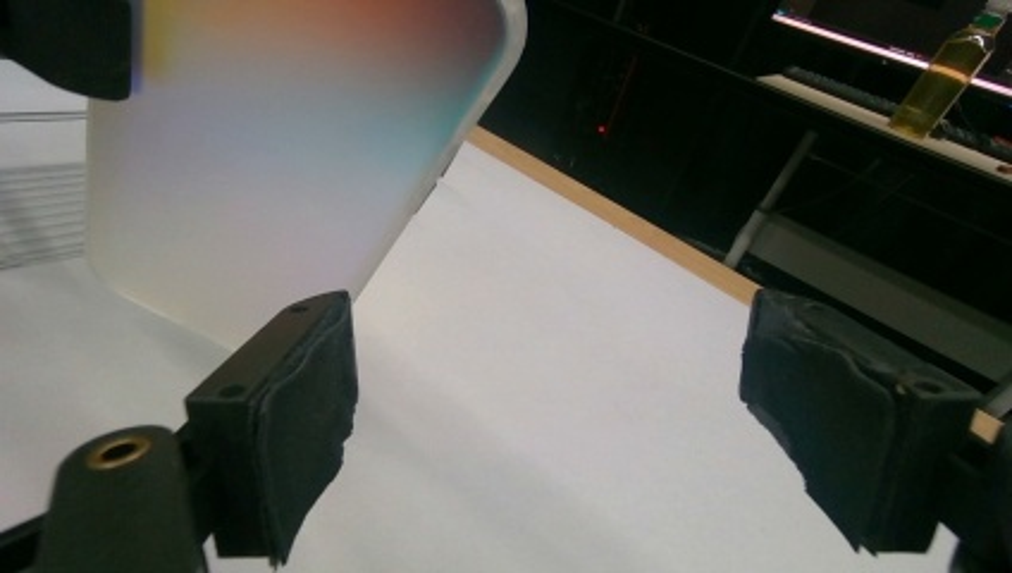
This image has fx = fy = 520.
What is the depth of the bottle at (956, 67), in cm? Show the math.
True size ≈ 7.6 cm
Edges: (936, 52), (971, 78)
Apparent size = √((971 - 936)² + (78 - 52)²) = 44 px
Distance = focal length × true size / apparent size = 520 × 7.6 / 44 = 89.8 cm
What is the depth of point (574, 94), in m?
1.617
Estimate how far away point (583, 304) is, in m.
0.350
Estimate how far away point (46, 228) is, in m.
0.266
